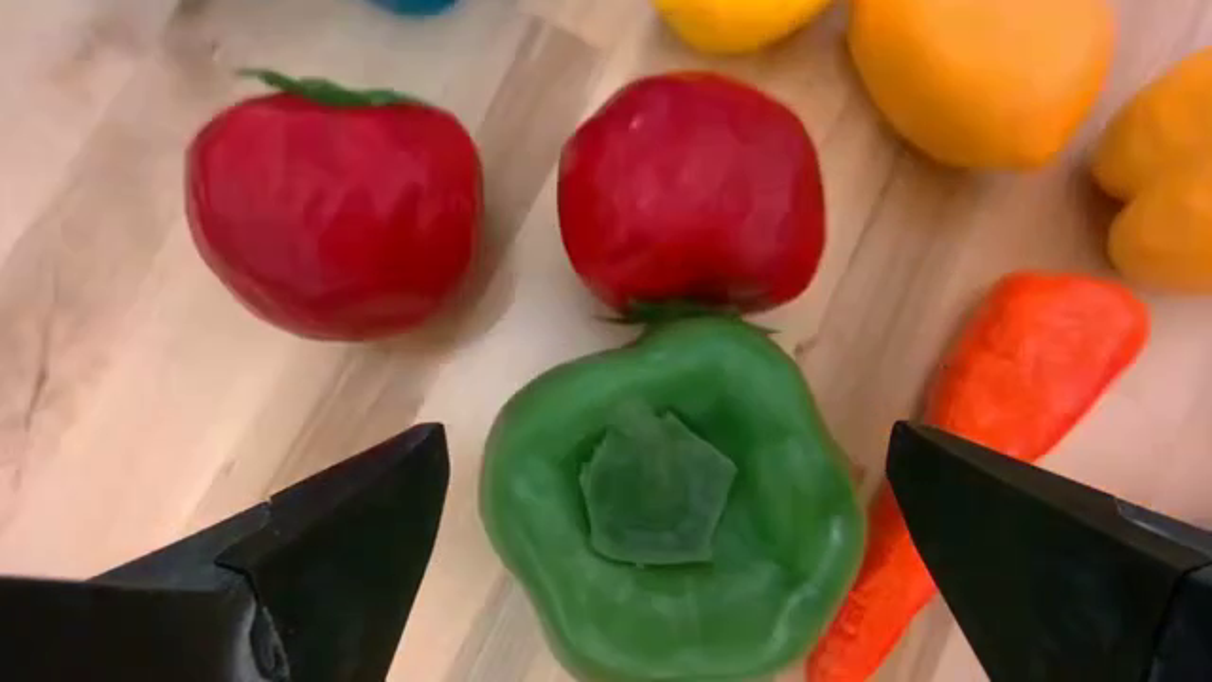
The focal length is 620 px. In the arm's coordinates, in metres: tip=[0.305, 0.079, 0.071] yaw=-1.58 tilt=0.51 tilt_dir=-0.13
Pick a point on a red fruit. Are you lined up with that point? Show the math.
Red fruit: at (692, 201)
Going straight down, the gripper lands at: (664, 454)
Gap right in the picture ≈ 0.008 m
Gap up in the picture ≈ 0.055 m
Picture right, in the arm's axes = (cos(yaw), sin(yaw)) = (cos(-1.58), sin(-1.58)) = (-0.009, -1.000)
Picture up, in the arm's axes = (-sin(yaw), cos(yaw)) = (1.000, -0.009)
Move = gap right * picture right + gap up * picture up = 0.008 * (-0.009, -1.000) + 0.055 * (1.000, -0.009) = (0.055, -0.008) m
Goal = tip + move = (0.305, 0.079) + (0.055, -0.008) = (0.360, 0.071) m
Length of the move = sqrt(0.055^2 + (-0.008)^2) = 0.056 m
Lined up (within 0.02 m)? 0.056 >= 0.02, so no
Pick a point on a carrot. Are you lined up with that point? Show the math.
Carrot: at (1050, 341)
Going straight down, the gripper lands at: (664, 454)
Gap right in the picture ≈ 0.107 m
Gap up in the picture ≈ 0.029 m
Picture right, in the arm's axes = (cos(yaw), sin(yaw)) = (cos(-1.58), sin(-1.58)) = (-0.009, -1.000)
Picture up, in the arm's axes = (-sin(yaw), cos(yaw)) = (1.000, -0.009)
Move = gap right * picture right + gap up * picture up = 0.107 * (-0.009, -1.000) + 0.029 * (1.000, -0.009) = (0.028, -0.107) m
Goal = tip + move = (0.305, 0.079) + (0.028, -0.107) = (0.333, -0.028) m
Length of the move = sqrt(0.028^2 + (-0.107)^2) = 0.111 m
Lined up (within 0.02 m)? 0.111 >= 0.02, so no
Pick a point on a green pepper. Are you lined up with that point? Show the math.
Green pepper: at (671, 512)
Going straight down, the gripper lands at: (664, 454)
Gap right in the picture ≈ 0.001 m
Gap up in the picture ≈ -0.010 m
Picture right, in the arm's axes = (cos(yaw), sin(yaw)) = (cos(-1.58), sin(-1.58)) = (-0.009, -1.000)
Picture up, in the arm's axes = (-sin(yaw), cos(yaw)) = (1.000, -0.009)
Move = gap right * picture right + gap up * picture up = 0.001 * (-0.009, -1.000) + (-0.010) * (1.000, -0.009) = (-0.010, -0.001) m
Goal = tip + move = (0.305, 0.079) + (-0.010, -0.001) = (0.295, 0.078) m
Length of the move = sqrt((-0.010)^2 + (-0.001)^2) = 0.010 m
Lined up (within 0.02 m)? 0.010 < 0.02, so yes
